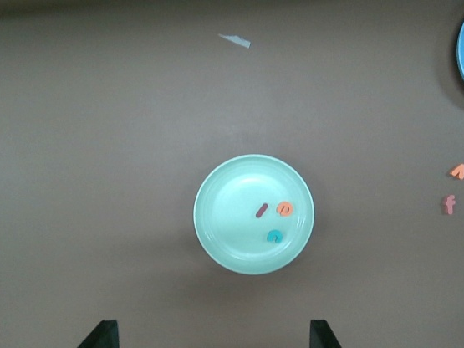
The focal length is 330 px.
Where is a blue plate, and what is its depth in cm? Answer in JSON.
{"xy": [252, 237], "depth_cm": 55.5}
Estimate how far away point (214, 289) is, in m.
0.567
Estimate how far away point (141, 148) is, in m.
0.541
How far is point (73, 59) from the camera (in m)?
0.525
